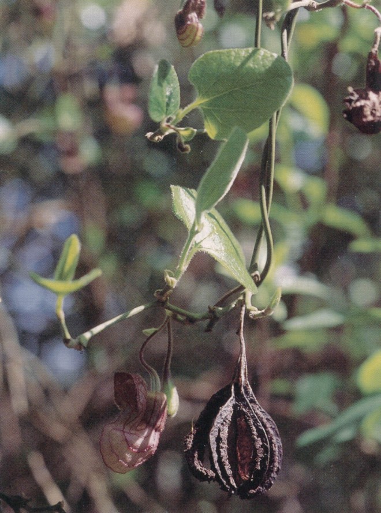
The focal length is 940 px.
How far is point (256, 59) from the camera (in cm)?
28.2
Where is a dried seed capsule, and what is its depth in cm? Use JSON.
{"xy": [235, 440], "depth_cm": 29.2}
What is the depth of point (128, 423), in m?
0.301
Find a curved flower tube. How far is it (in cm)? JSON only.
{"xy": [133, 424], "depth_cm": 30.0}
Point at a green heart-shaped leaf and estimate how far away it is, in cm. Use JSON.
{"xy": [239, 88], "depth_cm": 29.1}
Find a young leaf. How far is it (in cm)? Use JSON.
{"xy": [212, 236], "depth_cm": 29.6}
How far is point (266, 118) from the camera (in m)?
0.291
